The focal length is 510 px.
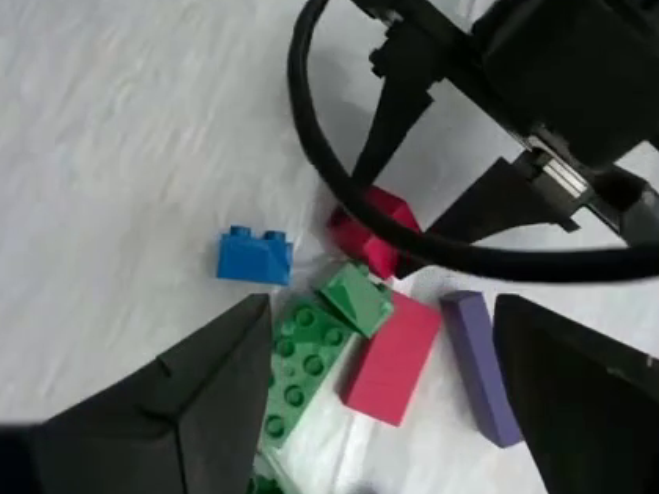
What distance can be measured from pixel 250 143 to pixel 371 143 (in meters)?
0.066

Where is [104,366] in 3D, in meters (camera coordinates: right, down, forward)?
(-0.106, 0.056, 0.239)

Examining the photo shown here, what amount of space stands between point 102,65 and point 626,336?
12.56 inches

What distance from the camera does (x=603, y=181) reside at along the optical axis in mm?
208

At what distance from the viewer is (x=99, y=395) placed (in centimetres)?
6.5

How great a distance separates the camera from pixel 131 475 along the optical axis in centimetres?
4.8

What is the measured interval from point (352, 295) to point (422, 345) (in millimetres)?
50

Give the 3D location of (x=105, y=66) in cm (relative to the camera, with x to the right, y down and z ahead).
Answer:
(-10.9, -8.8, 24.4)

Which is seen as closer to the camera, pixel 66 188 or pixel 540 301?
pixel 66 188

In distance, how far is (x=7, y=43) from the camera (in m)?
0.235

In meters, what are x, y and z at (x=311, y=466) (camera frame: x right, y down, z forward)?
(-0.009, 0.110, 0.256)

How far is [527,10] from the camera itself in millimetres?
150

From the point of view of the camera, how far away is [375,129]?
22.1 cm

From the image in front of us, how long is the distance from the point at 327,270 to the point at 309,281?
12mm

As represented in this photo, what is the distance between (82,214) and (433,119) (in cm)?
18.6

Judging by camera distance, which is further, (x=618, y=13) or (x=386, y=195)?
(x=386, y=195)

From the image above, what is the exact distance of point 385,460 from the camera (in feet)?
0.865

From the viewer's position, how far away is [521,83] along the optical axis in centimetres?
15.4

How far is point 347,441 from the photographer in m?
0.260

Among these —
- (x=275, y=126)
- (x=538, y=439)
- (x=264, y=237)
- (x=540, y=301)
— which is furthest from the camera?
(x=540, y=301)

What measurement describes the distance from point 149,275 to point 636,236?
0.710 feet

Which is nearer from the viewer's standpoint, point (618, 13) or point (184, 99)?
point (618, 13)

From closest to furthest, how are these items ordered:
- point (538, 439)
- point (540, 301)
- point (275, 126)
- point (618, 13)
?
point (538, 439) → point (618, 13) → point (275, 126) → point (540, 301)
